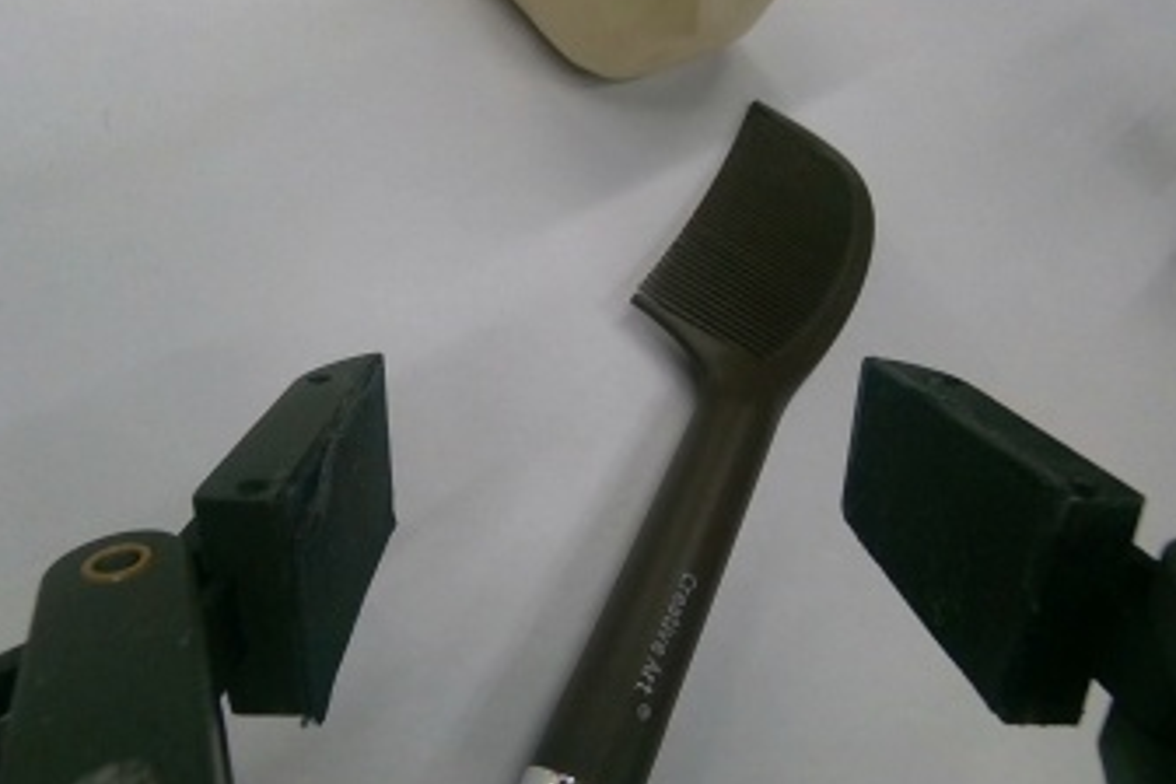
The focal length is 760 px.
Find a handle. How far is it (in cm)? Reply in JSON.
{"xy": [607, 726], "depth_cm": 12.5}
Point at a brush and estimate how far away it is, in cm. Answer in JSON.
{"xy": [750, 285], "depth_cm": 19.7}
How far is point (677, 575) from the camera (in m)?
0.141
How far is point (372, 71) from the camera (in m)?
0.195
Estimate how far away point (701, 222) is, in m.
0.204
